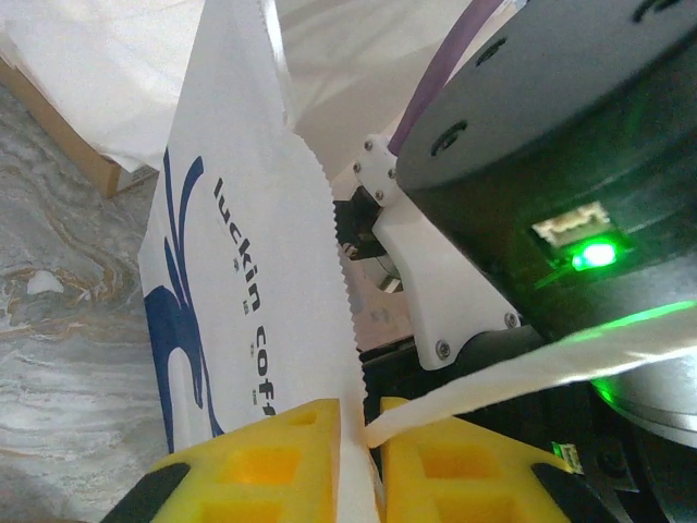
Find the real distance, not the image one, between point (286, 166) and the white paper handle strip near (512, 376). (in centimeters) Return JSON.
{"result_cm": 7.6}

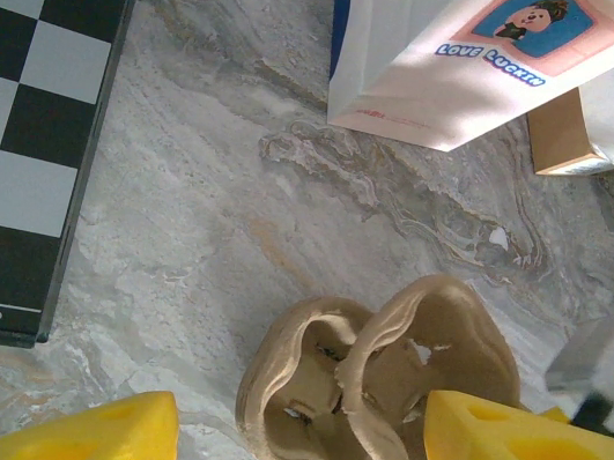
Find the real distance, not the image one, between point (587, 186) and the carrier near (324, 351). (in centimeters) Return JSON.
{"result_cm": 33.0}

